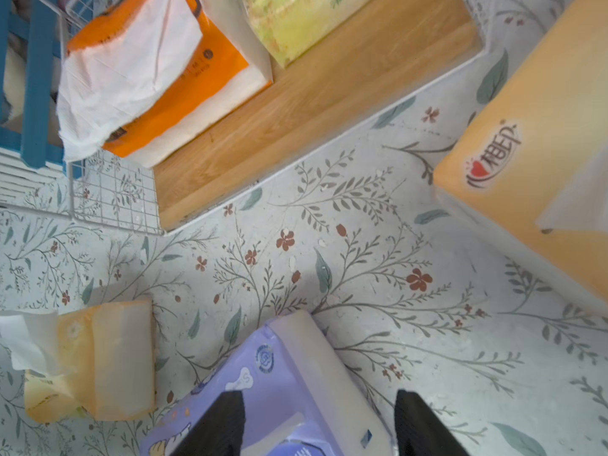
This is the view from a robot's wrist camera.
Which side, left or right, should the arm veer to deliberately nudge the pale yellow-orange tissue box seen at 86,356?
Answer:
left
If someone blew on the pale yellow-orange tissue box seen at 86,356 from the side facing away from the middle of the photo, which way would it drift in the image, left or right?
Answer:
right
